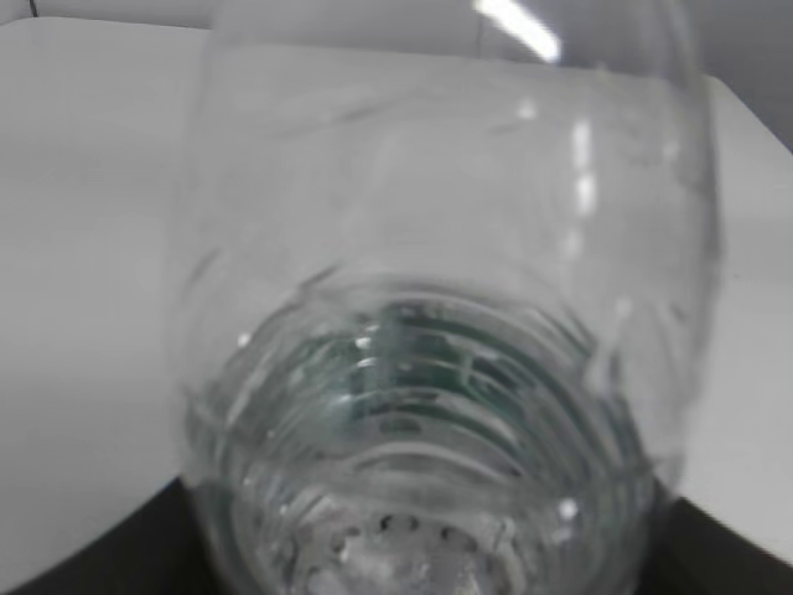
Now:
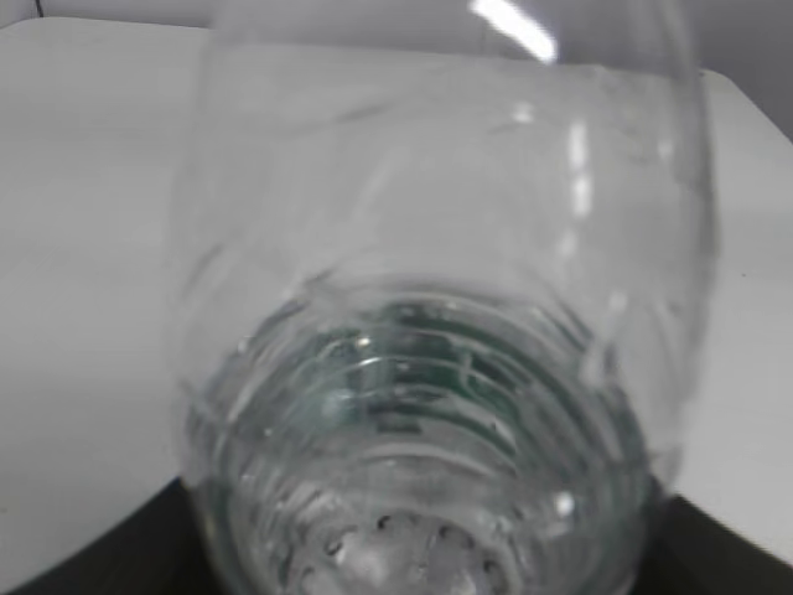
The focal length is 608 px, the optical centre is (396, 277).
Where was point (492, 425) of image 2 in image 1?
[495, 427]
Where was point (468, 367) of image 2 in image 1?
[470, 368]
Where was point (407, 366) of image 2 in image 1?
[408, 367]
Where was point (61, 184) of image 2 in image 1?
[57, 184]
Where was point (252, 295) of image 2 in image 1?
[251, 297]
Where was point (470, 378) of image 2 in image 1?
[471, 379]
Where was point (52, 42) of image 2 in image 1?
[48, 42]
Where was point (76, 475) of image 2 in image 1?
[74, 479]
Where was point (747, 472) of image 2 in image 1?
[752, 476]
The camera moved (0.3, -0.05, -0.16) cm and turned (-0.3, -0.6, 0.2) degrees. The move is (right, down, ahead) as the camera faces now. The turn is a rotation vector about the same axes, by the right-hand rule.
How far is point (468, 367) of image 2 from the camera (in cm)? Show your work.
In image 1: (470, 368)
Lens distortion: small
With the camera's turn undone = (470, 368) rotated by (0.3, 0.6, -0.2) degrees = (477, 365)
Disparity in x = 477 - 468 = 9 px, too small to triangulate
Estimated depth ~ 18.9 cm
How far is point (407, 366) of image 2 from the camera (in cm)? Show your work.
In image 1: (408, 367)
Lens distortion: small
With the camera's turn undone = (408, 367) rotated by (0.3, 0.6, -0.2) degrees = (415, 364)
Disparity in x = 415 - 407 = 8 px, too small to triangulate
Estimated depth ~ 18.5 cm
